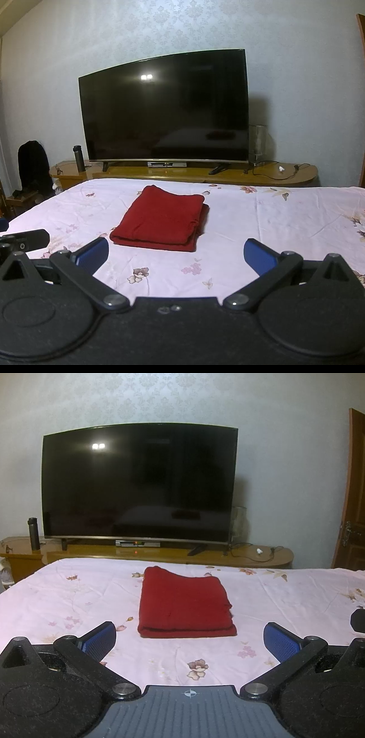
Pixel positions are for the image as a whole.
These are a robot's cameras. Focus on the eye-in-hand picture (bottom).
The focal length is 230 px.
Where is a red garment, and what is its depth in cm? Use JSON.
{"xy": [184, 604], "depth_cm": 58.7}
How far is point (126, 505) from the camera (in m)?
1.23
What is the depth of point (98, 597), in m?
0.64
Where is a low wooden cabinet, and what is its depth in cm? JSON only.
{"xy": [160, 555], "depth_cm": 127.2}
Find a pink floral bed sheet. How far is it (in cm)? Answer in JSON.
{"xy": [76, 603], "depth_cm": 59.3}
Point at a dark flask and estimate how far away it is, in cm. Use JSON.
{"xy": [33, 533], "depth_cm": 117.0}
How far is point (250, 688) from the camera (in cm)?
6.2
